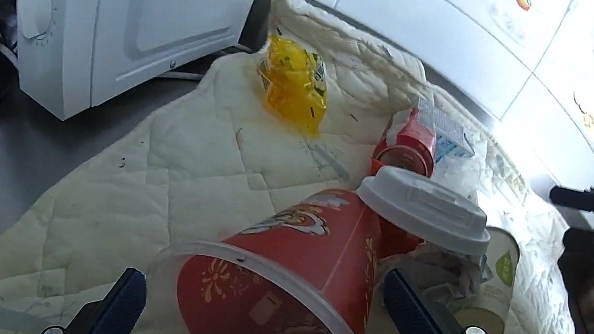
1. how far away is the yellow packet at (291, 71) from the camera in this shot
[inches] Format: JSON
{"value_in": 11.2}
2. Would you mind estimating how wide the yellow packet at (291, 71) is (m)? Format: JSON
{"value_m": 0.077}
